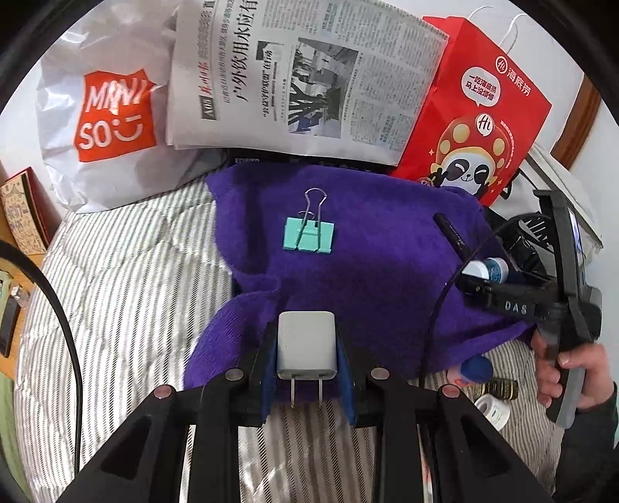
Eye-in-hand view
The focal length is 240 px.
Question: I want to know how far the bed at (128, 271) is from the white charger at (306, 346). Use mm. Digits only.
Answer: 172

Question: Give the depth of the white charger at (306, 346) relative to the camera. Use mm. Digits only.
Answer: 100

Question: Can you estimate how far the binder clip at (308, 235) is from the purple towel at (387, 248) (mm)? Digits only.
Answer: 85

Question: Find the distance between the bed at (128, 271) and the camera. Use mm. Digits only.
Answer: 166

